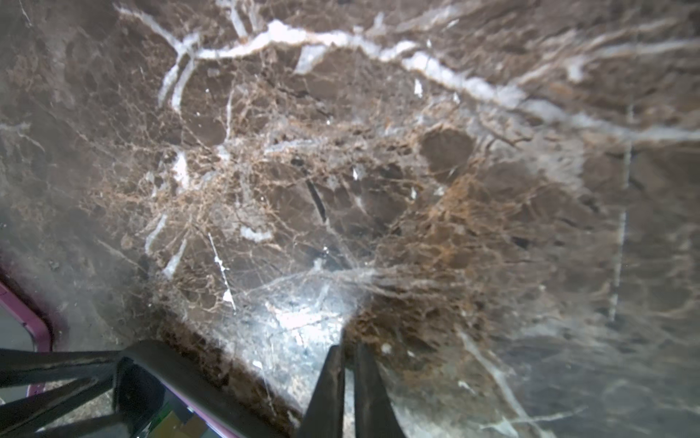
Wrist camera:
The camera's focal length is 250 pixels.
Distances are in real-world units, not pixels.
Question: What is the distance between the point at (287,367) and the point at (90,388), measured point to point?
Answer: About 0.107 m.

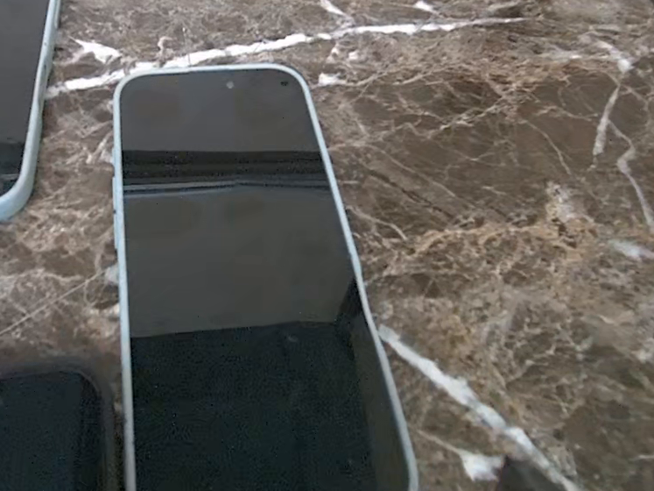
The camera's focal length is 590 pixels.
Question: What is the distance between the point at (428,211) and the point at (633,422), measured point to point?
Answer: About 0.080 m.

